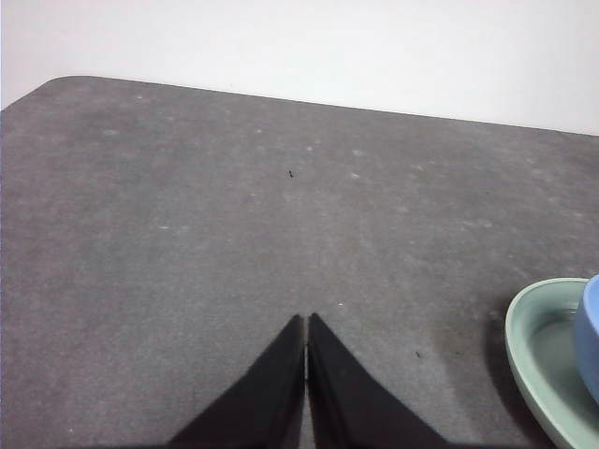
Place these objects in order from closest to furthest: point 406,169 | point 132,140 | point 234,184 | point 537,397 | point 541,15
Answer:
1. point 537,397
2. point 234,184
3. point 132,140
4. point 406,169
5. point 541,15

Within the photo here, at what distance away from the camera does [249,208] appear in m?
0.403

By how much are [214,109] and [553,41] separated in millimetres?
547

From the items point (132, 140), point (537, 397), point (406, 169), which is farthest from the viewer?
point (406, 169)

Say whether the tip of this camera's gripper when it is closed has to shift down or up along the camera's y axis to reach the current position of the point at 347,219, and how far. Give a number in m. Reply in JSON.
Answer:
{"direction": "up", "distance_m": 0.035}

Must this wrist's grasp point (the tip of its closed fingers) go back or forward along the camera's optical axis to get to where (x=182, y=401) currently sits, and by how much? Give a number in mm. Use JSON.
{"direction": "forward", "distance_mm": 106}

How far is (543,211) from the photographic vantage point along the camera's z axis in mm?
490

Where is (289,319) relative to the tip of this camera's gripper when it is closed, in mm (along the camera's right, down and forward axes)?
(-13, 35, 168)

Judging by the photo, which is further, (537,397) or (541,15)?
(541,15)

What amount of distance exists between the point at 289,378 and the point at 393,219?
0.351m

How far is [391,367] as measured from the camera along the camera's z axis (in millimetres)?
268

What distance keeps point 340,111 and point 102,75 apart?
37.3cm

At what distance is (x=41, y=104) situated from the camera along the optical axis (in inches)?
21.15

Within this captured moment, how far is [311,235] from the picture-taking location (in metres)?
0.380

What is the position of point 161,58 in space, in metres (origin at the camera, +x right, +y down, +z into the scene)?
(-0.221, -0.254, 0.651)

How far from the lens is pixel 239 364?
0.835 feet

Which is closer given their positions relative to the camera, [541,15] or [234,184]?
[234,184]

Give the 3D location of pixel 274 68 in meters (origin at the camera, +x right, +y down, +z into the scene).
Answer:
(-0.050, -0.247, 0.672)

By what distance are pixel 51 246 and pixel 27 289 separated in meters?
0.047

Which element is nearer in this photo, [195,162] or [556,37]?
[195,162]

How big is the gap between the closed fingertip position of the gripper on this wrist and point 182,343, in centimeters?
16.4

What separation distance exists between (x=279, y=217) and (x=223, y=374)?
0.180 metres

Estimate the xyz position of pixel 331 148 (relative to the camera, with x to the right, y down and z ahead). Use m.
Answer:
(0.033, -0.101, 0.557)

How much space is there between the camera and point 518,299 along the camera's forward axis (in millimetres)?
298

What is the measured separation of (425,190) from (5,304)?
40.5 centimetres

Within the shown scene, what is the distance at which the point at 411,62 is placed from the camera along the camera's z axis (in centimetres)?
68.3

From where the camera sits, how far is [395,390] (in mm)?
254
